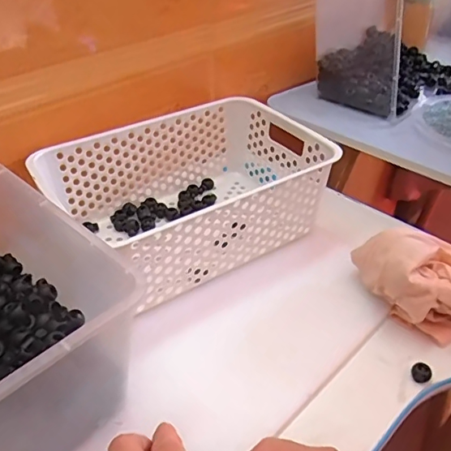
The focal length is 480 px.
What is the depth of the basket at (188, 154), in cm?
57.1
